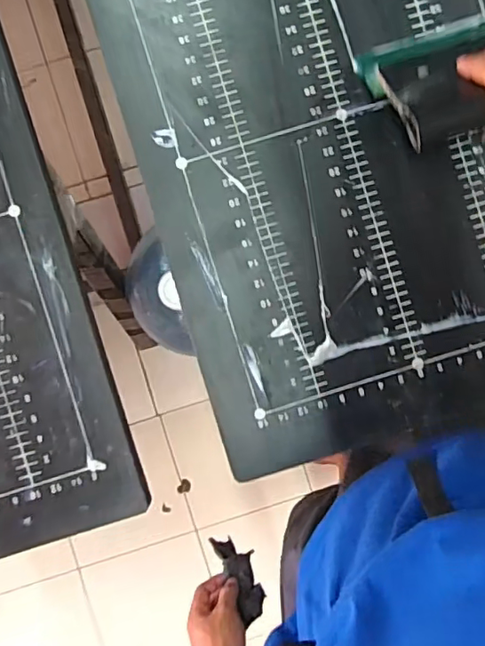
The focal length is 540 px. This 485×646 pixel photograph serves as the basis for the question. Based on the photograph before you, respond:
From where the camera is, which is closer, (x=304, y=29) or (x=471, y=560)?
(x=471, y=560)

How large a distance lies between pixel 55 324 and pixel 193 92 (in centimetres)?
25.3

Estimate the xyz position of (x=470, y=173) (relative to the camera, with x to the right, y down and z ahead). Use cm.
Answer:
(22.0, -14.4, 49.3)

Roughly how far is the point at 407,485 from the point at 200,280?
27.5cm

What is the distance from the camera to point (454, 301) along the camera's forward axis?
508 millimetres

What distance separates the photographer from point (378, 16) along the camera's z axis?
1.576ft

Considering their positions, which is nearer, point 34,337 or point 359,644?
point 359,644

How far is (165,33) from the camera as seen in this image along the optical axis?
0.497 m

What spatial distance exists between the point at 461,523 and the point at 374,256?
241 millimetres

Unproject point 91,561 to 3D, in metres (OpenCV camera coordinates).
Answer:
(-0.390, 0.618, 1.553)

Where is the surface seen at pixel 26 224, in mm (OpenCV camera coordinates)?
(-199, -94, 521)

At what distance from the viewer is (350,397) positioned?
526mm

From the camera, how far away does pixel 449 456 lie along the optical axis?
533 mm

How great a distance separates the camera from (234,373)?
53.0cm

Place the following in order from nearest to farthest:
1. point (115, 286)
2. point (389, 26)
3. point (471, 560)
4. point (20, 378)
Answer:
point (471, 560) → point (389, 26) → point (20, 378) → point (115, 286)

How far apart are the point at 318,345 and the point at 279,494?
1045 millimetres

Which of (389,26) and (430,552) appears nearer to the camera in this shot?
(430,552)

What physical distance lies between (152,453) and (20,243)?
1022 mm

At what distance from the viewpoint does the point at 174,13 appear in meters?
0.495

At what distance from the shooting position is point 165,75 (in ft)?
1.648

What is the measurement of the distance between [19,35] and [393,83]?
1.255 metres

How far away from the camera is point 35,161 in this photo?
52.0 cm

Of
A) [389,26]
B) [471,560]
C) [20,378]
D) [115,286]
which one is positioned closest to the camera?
[471,560]
